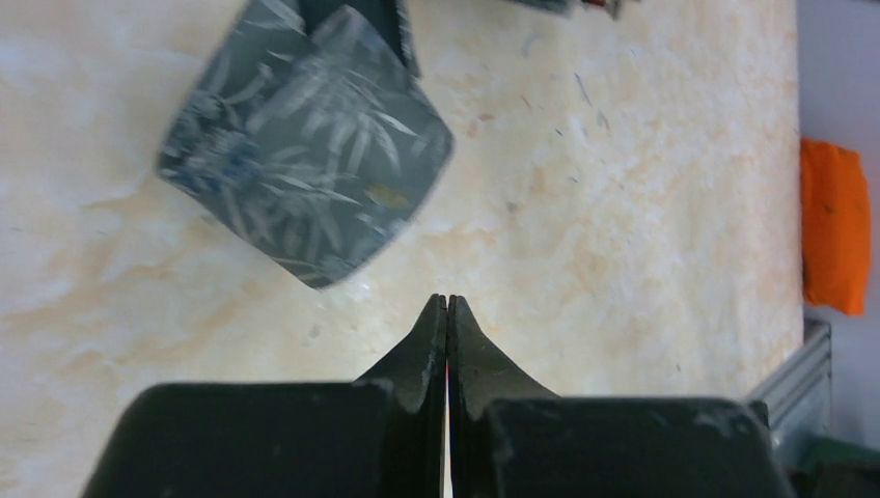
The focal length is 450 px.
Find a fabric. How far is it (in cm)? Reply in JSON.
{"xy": [832, 178], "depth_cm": 50.5}
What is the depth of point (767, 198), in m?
0.48
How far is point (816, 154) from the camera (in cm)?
51.3
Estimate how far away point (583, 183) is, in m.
0.31
